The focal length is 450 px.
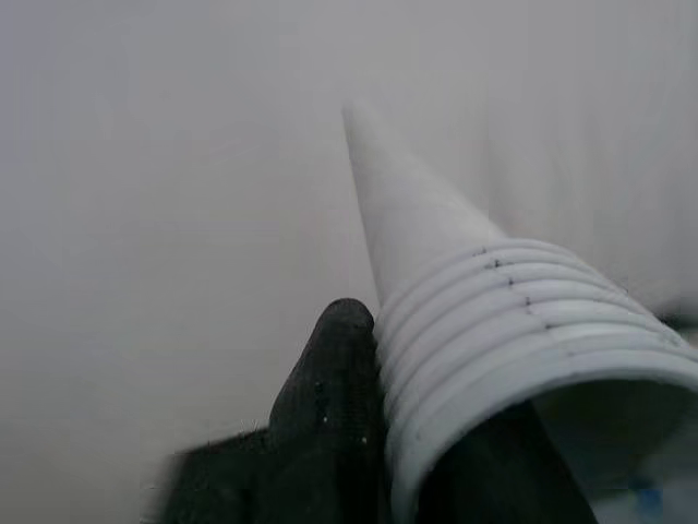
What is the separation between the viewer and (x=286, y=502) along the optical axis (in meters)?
0.057

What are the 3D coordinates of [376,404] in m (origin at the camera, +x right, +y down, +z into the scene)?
(0.004, 0.022, 0.067)

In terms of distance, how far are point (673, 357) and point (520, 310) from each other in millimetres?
23

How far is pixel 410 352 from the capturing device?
69 mm

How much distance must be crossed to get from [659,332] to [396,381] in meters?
0.043

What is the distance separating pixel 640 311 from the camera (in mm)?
72

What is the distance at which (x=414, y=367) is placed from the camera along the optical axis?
68mm

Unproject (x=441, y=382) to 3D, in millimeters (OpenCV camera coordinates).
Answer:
(13, 18, 66)

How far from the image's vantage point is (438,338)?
0.223ft

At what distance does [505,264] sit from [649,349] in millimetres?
24

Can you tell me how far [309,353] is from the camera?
7.2 centimetres

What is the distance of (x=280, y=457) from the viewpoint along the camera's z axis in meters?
0.063

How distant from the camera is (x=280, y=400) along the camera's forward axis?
68 millimetres

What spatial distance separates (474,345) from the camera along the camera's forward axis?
0.219 feet

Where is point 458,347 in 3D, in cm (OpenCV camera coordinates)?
(1.6, 1.3, 6.7)
